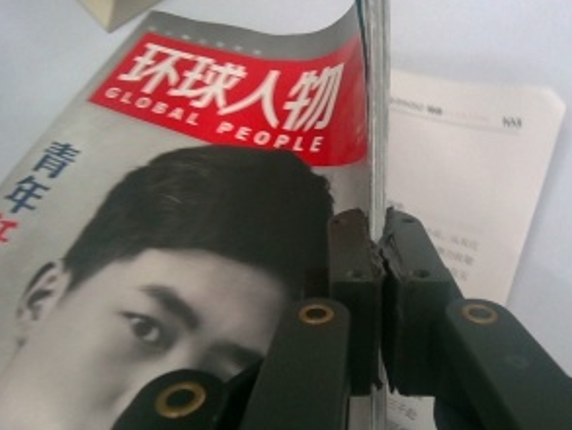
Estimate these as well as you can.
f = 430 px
**Question:** Camera distance of the inner page at (x=465, y=153)? Round it. Reply in plain English.
**Answer:** Approximately 15 centimeters.

**Question:** Report the depth value at the spot at (x=508, y=268). Round it. Reply in plain English.
**Answer:** It's about 13 centimeters away.

**Question:** Checking: how far is the spot at (x=453, y=212) from my camera right now? Round it. Reply in plain English.
**Answer:** I'd estimate 14 centimeters.

